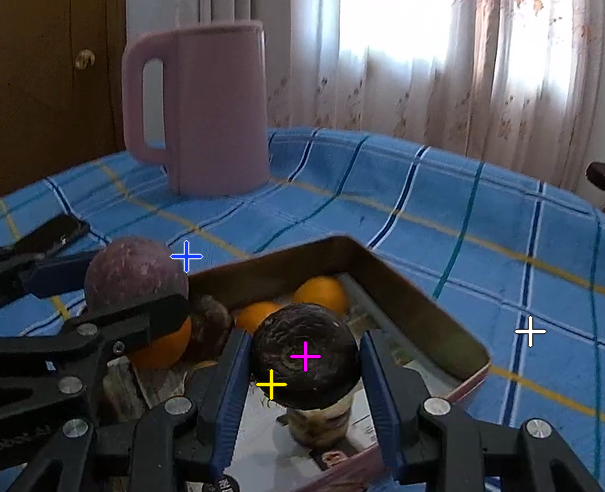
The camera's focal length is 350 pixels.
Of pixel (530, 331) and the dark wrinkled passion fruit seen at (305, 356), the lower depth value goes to the dark wrinkled passion fruit seen at (305, 356).
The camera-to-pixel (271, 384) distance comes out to 0.108 m.
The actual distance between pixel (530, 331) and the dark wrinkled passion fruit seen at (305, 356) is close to 0.213 m.
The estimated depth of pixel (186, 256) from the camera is 0.303 m.
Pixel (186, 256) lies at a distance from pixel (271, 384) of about 0.219 m.
